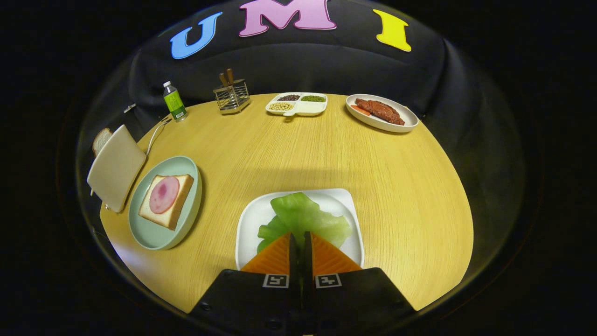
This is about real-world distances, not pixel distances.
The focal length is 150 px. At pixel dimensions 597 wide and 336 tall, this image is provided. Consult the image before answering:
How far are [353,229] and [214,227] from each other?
174 millimetres

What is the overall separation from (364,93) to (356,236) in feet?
1.97

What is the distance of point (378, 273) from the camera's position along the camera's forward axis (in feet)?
0.20

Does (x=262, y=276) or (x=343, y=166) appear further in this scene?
(x=343, y=166)

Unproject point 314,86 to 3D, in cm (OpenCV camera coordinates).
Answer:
(4.7, -38.6, 49.5)

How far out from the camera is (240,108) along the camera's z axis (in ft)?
1.26

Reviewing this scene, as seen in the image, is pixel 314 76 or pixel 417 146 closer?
pixel 417 146

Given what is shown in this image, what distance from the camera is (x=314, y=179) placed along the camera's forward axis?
8.37 inches

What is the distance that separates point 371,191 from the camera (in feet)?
0.64

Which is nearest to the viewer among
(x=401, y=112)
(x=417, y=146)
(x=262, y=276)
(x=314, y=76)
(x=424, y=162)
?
(x=262, y=276)

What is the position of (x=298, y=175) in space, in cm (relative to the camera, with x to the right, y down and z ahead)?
(-0.6, 0.1, 21.9)

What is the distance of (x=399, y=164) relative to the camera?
0.22 metres

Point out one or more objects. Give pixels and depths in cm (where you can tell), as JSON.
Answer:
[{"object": "ham-topped bread slice", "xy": [166, 199]}, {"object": "pale green plate", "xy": [149, 233]}, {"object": "soft green leafy greens", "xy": [303, 217], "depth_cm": 15.5}, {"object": "white square tray", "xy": [252, 224], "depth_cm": 16.7}, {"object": "round yellow wooden table", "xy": [289, 154], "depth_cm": 25.1}]

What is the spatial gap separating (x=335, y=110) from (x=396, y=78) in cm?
38.4

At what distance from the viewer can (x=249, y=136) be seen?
29.6 cm

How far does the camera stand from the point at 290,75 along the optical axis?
0.46m

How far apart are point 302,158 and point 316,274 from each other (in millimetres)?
196

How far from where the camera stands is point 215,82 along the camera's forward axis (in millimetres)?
469
